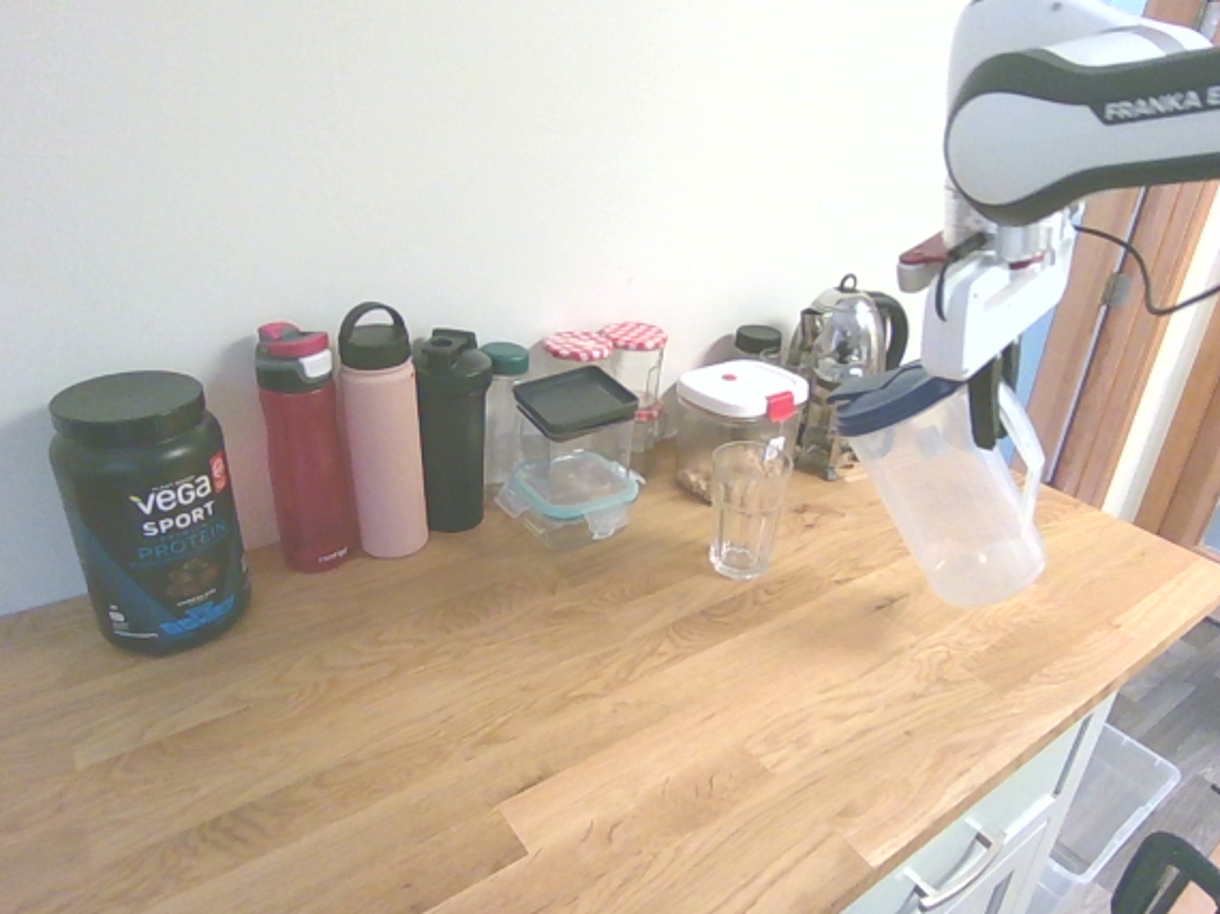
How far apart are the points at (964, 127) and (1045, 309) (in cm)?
25.9
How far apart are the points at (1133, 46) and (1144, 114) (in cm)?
9.9
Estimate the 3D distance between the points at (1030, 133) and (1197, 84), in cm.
8.0
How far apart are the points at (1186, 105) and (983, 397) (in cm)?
32.1
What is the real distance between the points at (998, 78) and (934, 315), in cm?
17.7
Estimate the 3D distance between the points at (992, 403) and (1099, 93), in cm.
30.7
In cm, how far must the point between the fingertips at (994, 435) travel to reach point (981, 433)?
1.5
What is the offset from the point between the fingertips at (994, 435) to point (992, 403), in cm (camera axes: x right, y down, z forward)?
-1.6, -2.6, -3.2
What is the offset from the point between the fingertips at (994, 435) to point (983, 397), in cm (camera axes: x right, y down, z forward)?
-2.2, -3.1, -3.0
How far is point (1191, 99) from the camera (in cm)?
39.3
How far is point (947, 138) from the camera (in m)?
0.50
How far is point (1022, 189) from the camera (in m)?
0.47
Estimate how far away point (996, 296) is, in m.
0.62
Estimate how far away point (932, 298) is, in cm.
60.3
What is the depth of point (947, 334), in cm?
60.1
